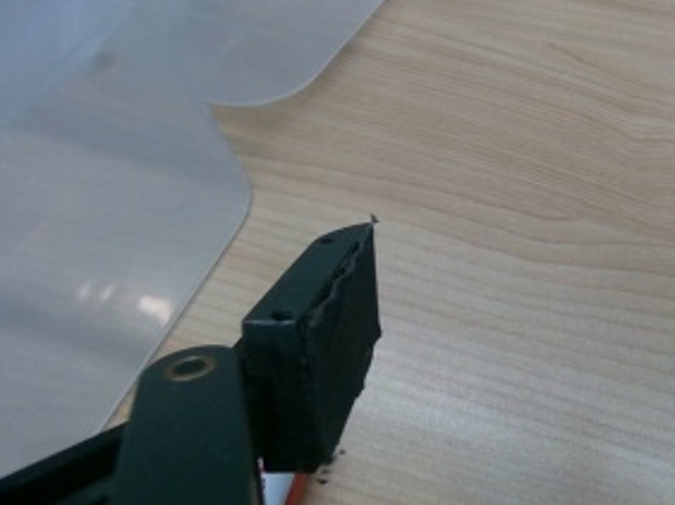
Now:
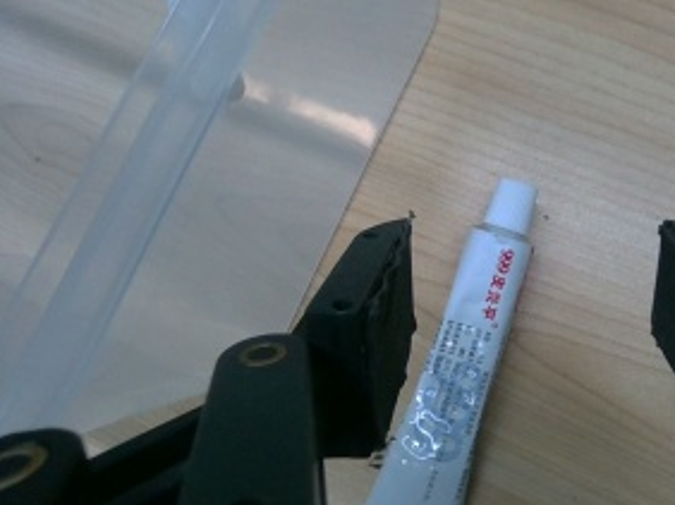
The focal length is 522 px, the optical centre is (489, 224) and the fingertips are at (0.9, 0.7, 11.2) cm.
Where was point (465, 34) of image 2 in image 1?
[274, 228]
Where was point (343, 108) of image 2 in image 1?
[139, 292]
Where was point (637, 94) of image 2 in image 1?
[438, 273]
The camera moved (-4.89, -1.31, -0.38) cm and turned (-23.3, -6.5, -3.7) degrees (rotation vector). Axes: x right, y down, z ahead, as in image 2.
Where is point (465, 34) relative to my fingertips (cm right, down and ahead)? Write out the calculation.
In image 1: (274, 228)
Lens distortion: small
With the camera's turn undone = (274, 228) rotated by (23.3, 6.5, 3.7) degrees = (333, -5)
Disparity in x = 333 − 465 = -132 px
Pixels from centre = 333 − 489 = -156 px
Depth = (focal length × move right − pixels from centre × move ahead) / disparity = (522 × (-4.89) − (-156) × (-0.38)) / (-132) = (-2552.58 − 59.28) / (-132) = -2611.86 / (-132) = 19.8 cm
Right of the camera = (x − centre x) × depth / focal length = (465 − 489) × 19.8 / 522 = -0.9 cm
Down from the camera = (y − centre y) × depth / focal length = (34 − 224) × 19.8 / 522 = -7.2 cm
Offset = (right, down, depth) − fingertips = (-0.9, -7.2, 19.8) − (0.9, 0.7, 11.2) = (-1.8, -7.9, 8.6) cm
Between the fingers? no
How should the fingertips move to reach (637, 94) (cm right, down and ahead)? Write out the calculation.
In image 1: (438, 273)
Lens distortion: small
With the camera's turn undone = (438, 273) rotated by (23.3, 6.5, 3.7) degrees = (501, 54)
Disparity in x = 501 − 637 = -136 px
Pixels from centre = 501 − 489 = 12 px
Depth = (focal length × move right − pixels from centre × move ahead) / disparity = (522 × (-4.89) − 12 × (-0.38)) / (-136) = (-2552.58 − (-4.56)) / (-136) = -2548.02 / (-136) = 18.7 cm
Right of the camera = (x − centre x) × depth / focal length = (637 − 489) × 18.7 / 522 = 5.3 cm
Down from the camera = (y − centre y) × depth / focal length = (94 − 224) × 18.7 / 522 = -4.7 cm
Offset = (right, down, depth) − fingertips = (5.3, -4.7, 18.7) − (0.9, 0.7, 11.2) = (4.4, -5.4, 7.5) cm
Between the fingers? no
